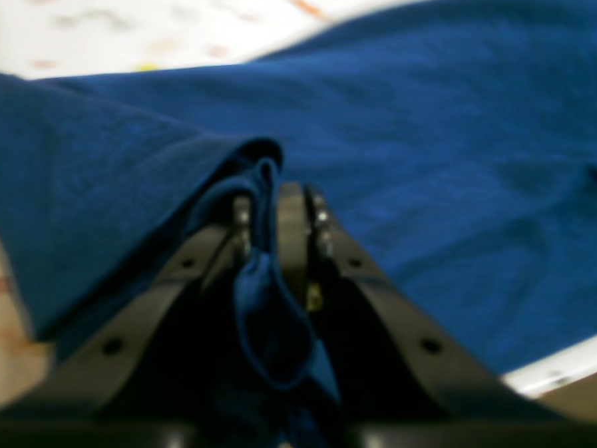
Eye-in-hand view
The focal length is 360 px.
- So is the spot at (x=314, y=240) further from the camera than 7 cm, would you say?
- Yes.
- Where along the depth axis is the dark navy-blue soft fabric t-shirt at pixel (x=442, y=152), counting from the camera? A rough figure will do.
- About 17 cm.
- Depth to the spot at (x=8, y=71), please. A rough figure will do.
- About 16 cm.
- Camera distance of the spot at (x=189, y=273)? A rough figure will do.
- About 8 cm.
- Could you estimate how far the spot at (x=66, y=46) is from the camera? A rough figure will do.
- About 17 cm.
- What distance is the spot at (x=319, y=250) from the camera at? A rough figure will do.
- About 9 cm.
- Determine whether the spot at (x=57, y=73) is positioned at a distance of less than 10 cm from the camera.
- No.
